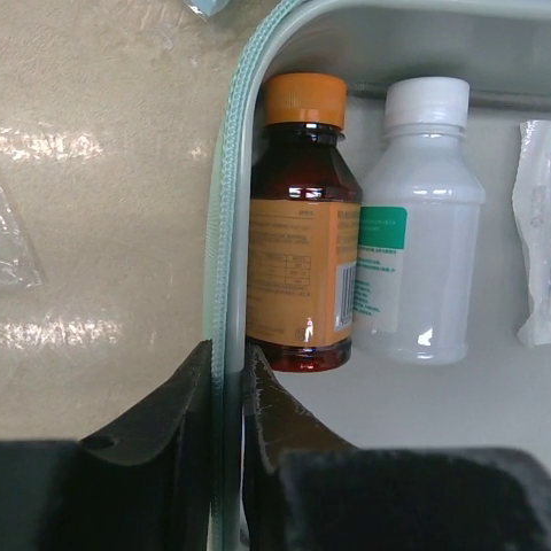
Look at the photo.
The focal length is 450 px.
Does the white bottle @ (419, 253) have a width larger than 6 centimeters? True or false?
Answer: False.
Determine the length of the white bottle @ (419, 253). Give it in centimetres.
Answer: 10.0 centimeters.
What is the true 3D distance from the white bottle @ (419, 253) to the amber bottle @ (302, 264), in centimetres?
Answer: 4.2 centimeters.
How far does the white bottle @ (419, 253) lie from the point of view of this shot, in centimetres?
Answer: 15.5 centimeters.
